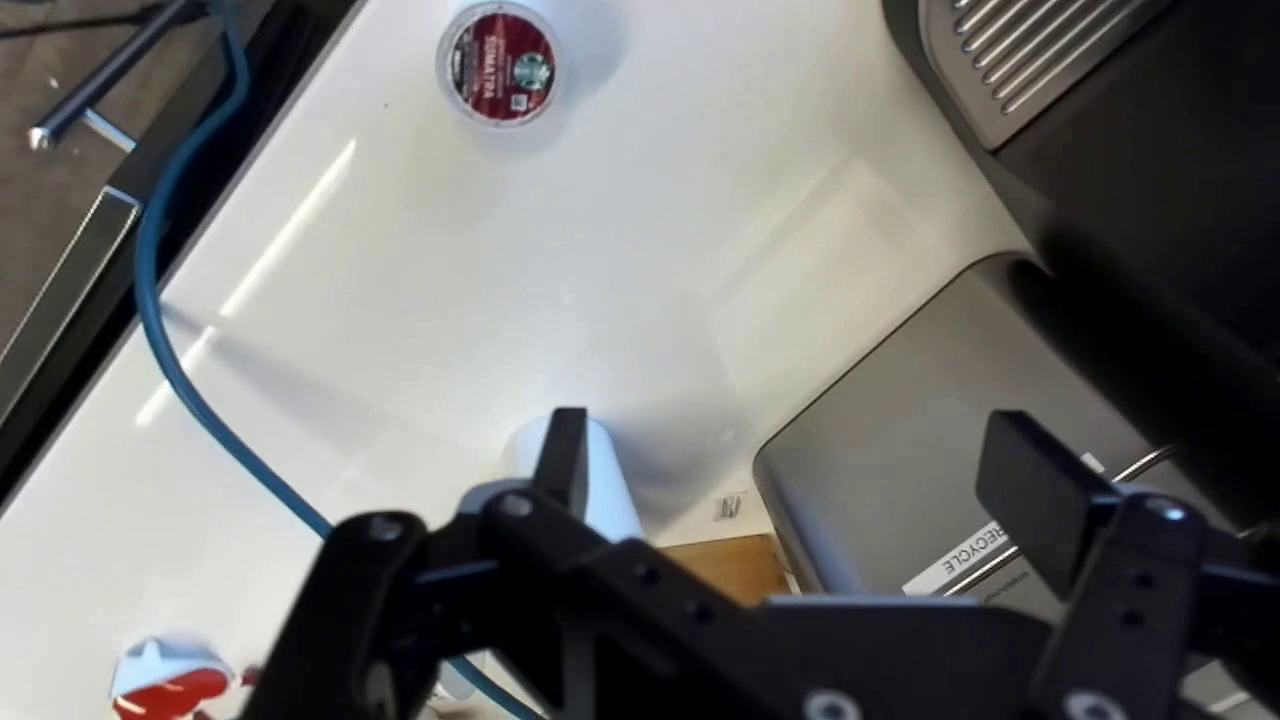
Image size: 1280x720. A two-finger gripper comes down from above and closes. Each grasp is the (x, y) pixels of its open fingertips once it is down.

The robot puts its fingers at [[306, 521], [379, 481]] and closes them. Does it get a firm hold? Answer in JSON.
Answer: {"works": false, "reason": "slips"}

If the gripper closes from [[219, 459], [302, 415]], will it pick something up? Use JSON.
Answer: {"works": true}

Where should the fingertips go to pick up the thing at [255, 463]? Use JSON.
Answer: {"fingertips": [[188, 426], [275, 385]]}

